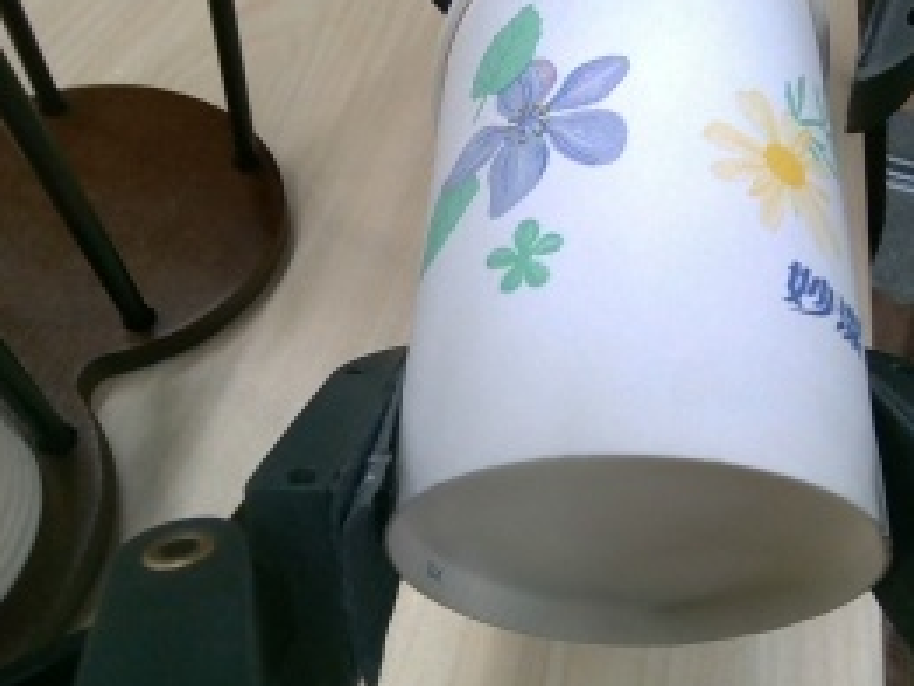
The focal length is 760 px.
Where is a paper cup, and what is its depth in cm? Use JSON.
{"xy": [646, 502], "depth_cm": 6.6}
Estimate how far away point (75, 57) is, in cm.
26.9
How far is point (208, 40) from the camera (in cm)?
28.4
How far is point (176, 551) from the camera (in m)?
0.064
